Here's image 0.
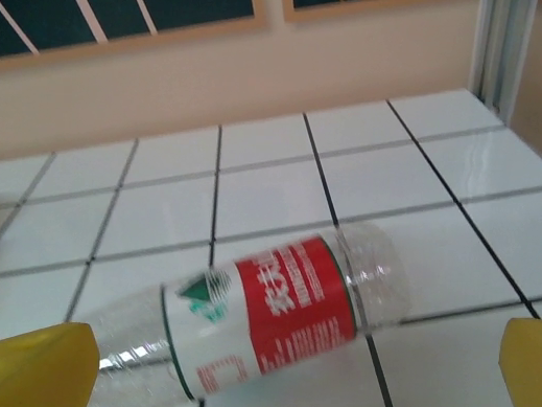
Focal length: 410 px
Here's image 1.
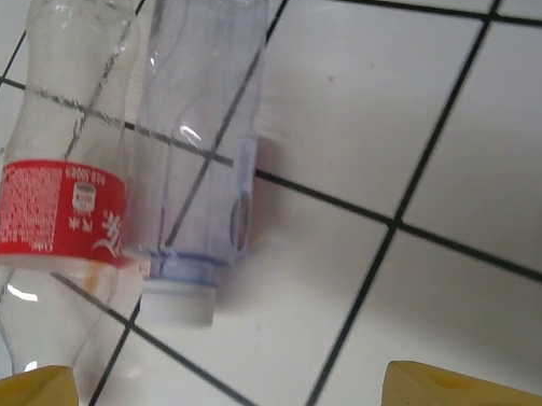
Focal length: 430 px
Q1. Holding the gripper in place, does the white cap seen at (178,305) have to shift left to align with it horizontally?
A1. no

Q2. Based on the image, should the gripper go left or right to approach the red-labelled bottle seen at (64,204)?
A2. left

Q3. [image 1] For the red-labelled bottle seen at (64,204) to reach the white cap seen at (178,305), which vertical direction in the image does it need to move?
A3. down

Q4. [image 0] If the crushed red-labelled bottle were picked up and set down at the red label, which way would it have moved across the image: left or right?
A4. right

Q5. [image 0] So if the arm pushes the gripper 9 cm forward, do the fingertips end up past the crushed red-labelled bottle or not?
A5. yes

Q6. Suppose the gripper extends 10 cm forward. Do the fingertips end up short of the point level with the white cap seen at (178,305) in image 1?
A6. no

